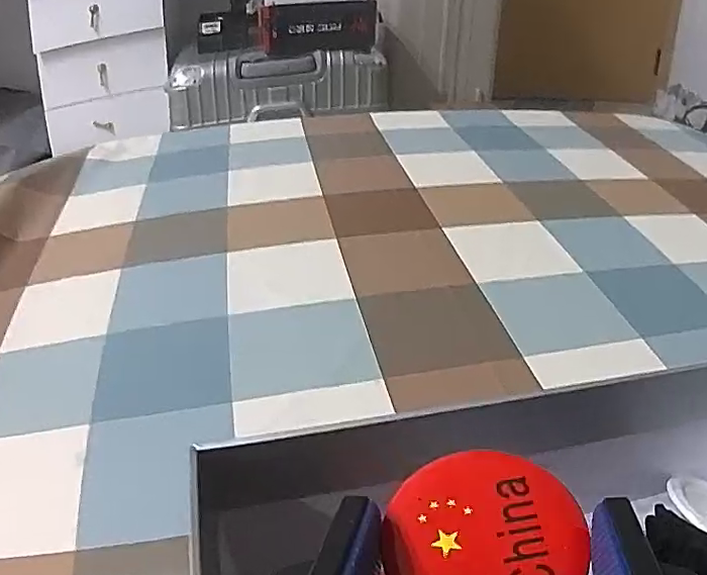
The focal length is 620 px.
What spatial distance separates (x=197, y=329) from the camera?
11.62 inches

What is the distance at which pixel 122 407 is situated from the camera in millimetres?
252

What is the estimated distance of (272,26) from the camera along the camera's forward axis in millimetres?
1225

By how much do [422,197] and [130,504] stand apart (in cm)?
27.8

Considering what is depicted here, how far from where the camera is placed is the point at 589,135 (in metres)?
0.54

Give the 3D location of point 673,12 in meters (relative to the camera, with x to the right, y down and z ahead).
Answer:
(1.154, -1.103, 1.998)

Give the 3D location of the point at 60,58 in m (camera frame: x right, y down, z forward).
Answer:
(-0.751, -0.576, 1.359)

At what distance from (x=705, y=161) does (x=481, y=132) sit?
0.21 meters

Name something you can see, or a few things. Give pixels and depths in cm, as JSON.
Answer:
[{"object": "checked tablecloth", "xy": [383, 258], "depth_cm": 34.6}, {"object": "white dresser", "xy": [80, 25], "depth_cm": 131.8}, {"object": "grey open box", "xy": [485, 414], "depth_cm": 15.7}]

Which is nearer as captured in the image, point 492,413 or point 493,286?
point 492,413

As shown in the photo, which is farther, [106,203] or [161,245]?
[106,203]

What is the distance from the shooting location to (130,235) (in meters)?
0.38

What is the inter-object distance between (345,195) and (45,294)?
20.4 centimetres

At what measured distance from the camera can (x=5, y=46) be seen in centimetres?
165.9

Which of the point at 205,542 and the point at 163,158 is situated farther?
the point at 163,158

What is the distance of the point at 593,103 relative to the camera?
7.070 ft

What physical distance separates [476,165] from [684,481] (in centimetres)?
32.1

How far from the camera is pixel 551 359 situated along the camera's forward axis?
10.54 inches
